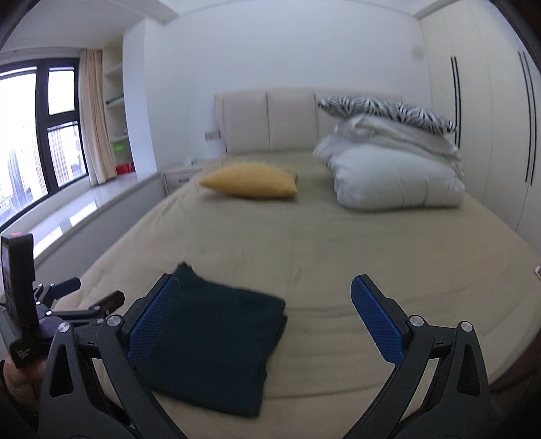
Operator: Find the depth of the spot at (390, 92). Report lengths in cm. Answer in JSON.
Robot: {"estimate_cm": 164.6}
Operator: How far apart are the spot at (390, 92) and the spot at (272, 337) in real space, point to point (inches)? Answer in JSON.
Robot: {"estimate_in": 97.0}
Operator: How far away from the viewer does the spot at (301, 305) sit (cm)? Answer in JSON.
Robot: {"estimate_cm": 41.7}
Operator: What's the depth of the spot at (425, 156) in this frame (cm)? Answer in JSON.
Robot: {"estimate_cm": 66.7}
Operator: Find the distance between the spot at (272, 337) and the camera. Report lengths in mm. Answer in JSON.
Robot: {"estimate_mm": 343}
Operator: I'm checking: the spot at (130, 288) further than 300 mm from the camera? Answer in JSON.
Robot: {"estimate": true}
